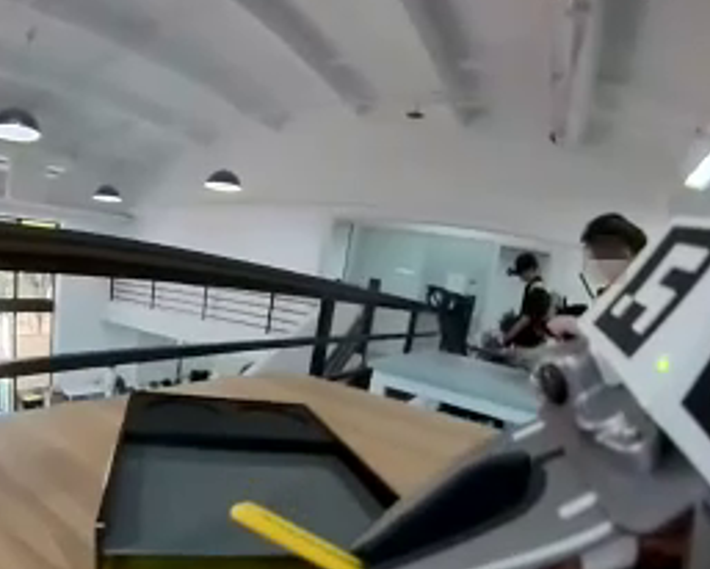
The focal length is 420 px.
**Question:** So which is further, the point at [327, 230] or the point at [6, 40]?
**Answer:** point at [327, 230]

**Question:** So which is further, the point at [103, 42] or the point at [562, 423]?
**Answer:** point at [103, 42]

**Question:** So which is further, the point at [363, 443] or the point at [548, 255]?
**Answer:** point at [548, 255]

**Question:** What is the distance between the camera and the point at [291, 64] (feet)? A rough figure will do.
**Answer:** 17

